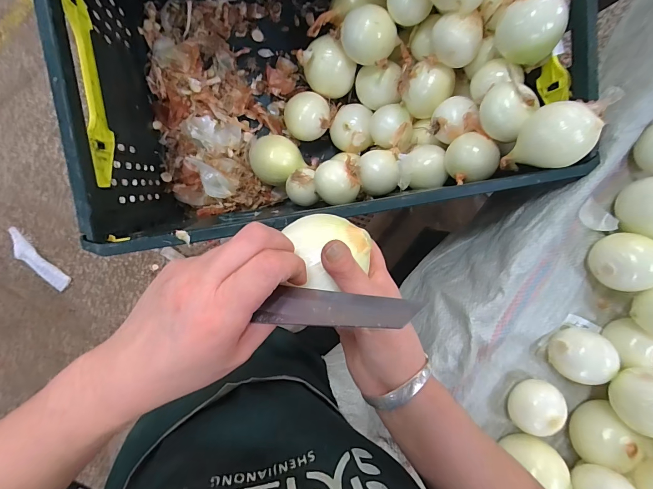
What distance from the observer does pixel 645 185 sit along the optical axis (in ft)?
1.351

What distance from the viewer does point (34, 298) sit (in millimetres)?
1145

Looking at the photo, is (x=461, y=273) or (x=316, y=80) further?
(x=316, y=80)

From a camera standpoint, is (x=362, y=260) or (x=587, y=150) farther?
(x=587, y=150)

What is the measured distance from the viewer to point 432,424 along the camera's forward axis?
238 mm

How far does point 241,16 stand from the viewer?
58.9 cm

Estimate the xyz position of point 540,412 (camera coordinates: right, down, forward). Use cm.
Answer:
(26.7, 20.8, 41.9)

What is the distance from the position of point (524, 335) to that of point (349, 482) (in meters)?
0.306

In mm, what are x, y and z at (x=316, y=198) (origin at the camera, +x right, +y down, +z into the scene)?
(-16, -76, 546)

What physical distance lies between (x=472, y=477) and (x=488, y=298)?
21.3cm

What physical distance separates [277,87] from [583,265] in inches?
22.23

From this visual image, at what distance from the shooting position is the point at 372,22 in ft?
1.632

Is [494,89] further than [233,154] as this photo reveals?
No

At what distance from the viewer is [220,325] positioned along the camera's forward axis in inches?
7.05

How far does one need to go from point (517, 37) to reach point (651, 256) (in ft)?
1.010

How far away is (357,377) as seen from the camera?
0.257 m

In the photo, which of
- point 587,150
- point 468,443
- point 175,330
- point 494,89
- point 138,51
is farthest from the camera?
point 138,51

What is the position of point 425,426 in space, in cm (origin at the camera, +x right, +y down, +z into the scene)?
(7.0, 12.8, 23.9)

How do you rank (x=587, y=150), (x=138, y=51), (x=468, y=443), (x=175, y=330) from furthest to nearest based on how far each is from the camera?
(x=138, y=51) > (x=587, y=150) > (x=468, y=443) > (x=175, y=330)

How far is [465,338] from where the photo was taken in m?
0.405

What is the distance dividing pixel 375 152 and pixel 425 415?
0.415m

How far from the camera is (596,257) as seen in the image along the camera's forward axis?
41.9 cm

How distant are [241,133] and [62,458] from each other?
0.528 metres
